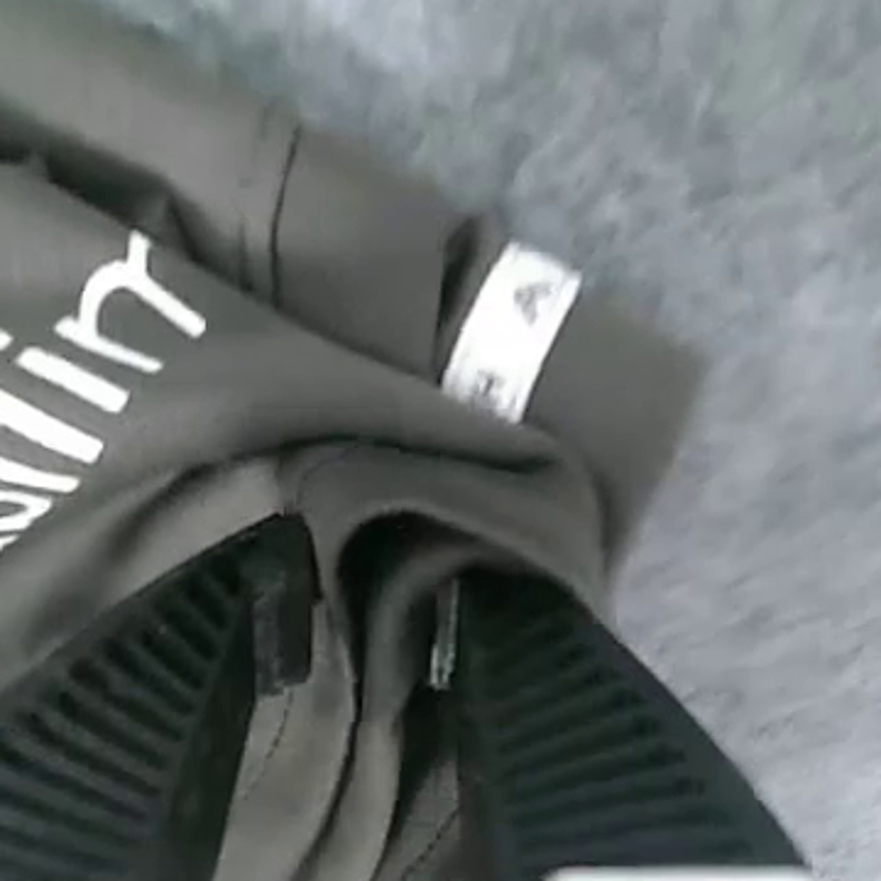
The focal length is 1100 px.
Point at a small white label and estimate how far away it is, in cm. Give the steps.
Position in the image: (527, 294)
Endpoints: (476, 407), (544, 255)
Span in the image = sqrt((544 - 476)**2 + (407 - 255)**2) = 167 px
Actual span ~ 2.1 cm
Depth = focal length * actual span / span in the image = 1100 * 2.1 / 167 = 13.8 cm
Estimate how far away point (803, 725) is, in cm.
17.6
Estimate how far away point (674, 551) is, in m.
0.163
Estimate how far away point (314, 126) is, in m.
0.134
